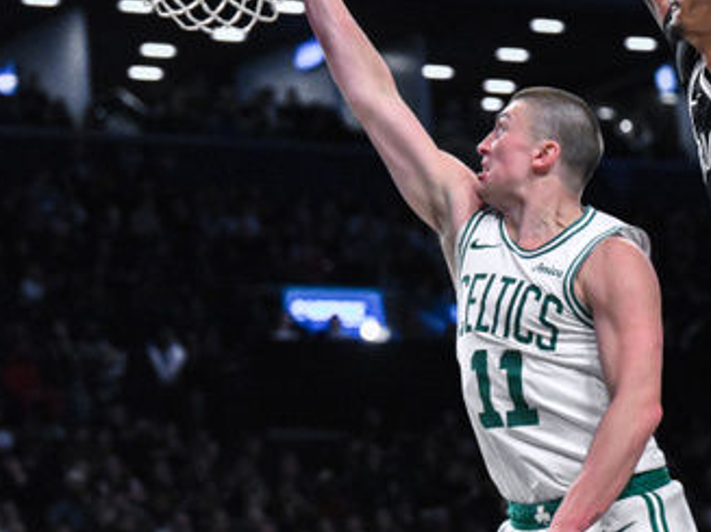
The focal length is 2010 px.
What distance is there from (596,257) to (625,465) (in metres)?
0.52

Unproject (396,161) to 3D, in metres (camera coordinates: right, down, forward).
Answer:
(0.11, -0.27, 5.16)

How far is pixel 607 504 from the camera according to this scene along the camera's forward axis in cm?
446

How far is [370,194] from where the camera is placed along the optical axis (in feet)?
91.2

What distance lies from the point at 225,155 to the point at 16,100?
114 inches

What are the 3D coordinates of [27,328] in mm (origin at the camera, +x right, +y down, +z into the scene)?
(-3344, 640, 20687)

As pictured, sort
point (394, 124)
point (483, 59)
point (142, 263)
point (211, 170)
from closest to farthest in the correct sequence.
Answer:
point (394, 124), point (142, 263), point (211, 170), point (483, 59)

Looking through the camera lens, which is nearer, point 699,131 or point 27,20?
point 699,131

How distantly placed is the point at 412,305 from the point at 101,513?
7647 mm

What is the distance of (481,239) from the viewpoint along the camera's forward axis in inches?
195

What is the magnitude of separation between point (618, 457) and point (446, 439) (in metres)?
17.2

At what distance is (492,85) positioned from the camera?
32.8 meters

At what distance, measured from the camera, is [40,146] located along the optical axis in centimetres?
2563

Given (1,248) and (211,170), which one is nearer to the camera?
(1,248)

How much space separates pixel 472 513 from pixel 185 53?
12700mm

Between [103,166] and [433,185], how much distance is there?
20.8 m

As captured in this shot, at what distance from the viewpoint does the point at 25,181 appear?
1003 inches

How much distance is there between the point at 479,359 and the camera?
482cm

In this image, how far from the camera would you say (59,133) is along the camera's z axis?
25.7 m

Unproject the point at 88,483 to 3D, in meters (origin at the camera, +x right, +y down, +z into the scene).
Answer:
(-2.36, 1.92, 17.97)

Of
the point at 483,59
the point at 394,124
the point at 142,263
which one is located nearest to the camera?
the point at 394,124

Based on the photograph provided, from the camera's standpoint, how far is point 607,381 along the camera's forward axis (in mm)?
4650

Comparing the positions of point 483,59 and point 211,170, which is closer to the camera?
point 211,170
